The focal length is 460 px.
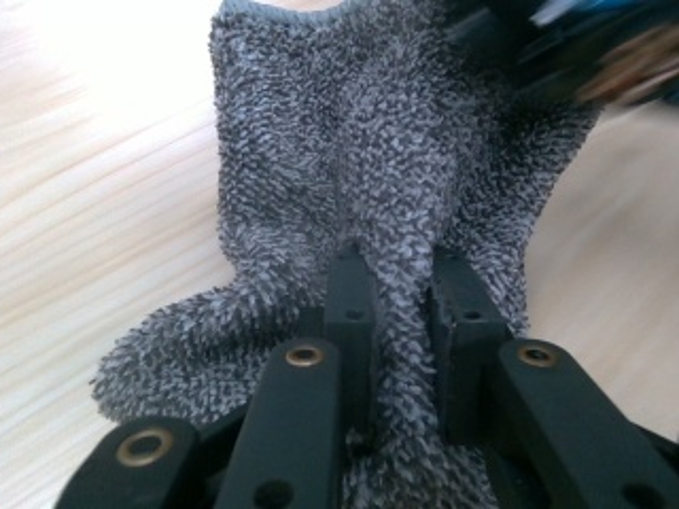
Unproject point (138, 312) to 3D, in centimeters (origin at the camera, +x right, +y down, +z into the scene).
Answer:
(-6.3, 1.8, 14.6)

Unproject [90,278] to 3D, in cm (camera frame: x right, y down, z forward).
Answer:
(-8.0, 0.8, 15.0)

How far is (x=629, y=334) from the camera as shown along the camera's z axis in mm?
158

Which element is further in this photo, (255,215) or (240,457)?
(255,215)

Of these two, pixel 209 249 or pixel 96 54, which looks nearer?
pixel 209 249

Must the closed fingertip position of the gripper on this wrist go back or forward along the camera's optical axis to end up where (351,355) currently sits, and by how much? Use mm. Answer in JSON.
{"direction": "back", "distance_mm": 38}

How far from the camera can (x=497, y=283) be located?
101 mm

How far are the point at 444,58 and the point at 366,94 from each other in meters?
0.019

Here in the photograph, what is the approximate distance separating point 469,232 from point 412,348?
35 millimetres

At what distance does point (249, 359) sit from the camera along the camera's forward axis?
0.098 m

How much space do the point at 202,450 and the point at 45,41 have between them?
21.4 centimetres

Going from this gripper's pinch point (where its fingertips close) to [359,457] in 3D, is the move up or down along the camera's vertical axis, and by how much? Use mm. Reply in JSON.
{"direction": "down", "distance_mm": 28}

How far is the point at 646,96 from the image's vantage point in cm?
8.7

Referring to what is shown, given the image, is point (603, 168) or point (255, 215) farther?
point (603, 168)

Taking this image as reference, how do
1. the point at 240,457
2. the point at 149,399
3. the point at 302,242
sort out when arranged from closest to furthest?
1. the point at 240,457
2. the point at 149,399
3. the point at 302,242

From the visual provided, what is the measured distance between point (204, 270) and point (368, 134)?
81 mm

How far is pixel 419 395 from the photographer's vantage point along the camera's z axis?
0.082 meters

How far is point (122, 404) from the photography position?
93 mm

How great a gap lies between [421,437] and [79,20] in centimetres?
23.1

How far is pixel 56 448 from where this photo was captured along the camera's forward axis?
0.126 meters

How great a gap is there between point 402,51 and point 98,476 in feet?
0.319

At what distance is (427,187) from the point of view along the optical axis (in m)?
0.097

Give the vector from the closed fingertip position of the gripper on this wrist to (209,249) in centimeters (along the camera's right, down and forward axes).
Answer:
(-5.7, -0.9, 4.6)

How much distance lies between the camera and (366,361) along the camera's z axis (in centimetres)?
7.5

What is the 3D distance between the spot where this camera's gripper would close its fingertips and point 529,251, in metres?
0.083

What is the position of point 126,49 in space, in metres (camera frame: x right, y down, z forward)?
(-0.094, -0.090, 0.204)

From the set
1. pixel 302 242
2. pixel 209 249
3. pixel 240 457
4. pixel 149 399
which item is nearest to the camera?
pixel 240 457
